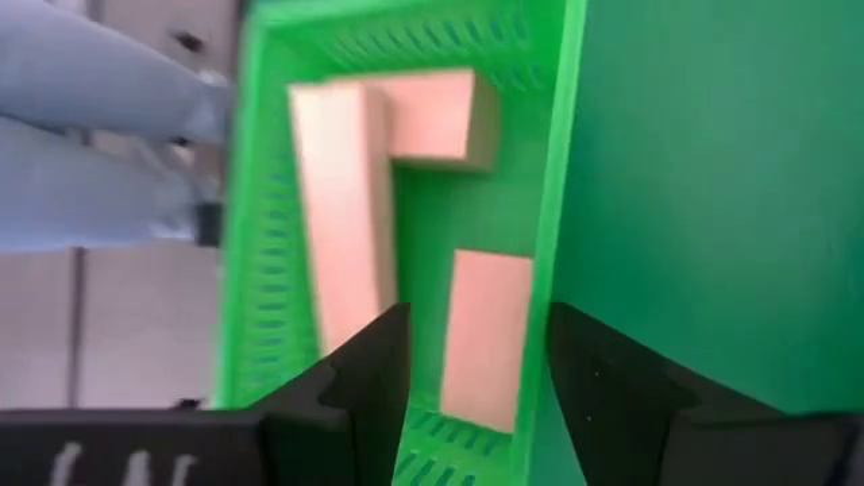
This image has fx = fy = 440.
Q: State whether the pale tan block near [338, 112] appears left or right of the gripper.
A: left
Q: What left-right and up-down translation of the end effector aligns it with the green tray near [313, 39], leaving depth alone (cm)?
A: 5.4cm to the left / 7.0cm up
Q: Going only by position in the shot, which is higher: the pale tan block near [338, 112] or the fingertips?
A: the pale tan block near [338, 112]
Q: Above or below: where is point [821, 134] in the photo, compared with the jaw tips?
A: above
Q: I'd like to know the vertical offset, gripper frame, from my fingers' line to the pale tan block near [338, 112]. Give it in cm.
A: 4.6cm up
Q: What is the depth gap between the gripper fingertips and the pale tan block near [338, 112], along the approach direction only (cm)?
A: 6.1cm
